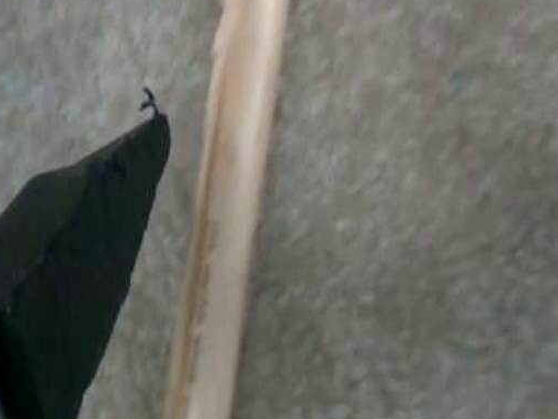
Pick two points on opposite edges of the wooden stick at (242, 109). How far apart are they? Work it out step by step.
Physical size ≈ 1.7 cm
Edges: (207, 105), (272, 114)
Size in pixels = √((272 − 207)² + (114 − 105)²) = 66 px
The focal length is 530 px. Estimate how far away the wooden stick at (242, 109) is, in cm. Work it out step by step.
Distance from the camera = focal length × physical size / size in pixels = 530 × 1.7 / 66 = 13.7 cm
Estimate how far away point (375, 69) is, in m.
0.147
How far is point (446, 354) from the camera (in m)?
0.134
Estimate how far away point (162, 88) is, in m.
0.154
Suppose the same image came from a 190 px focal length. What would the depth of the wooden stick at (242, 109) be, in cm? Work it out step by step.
Distance from the camera = focal length × physical size / size in pixels = 190 × 1.7 / 66 = 4.9 cm
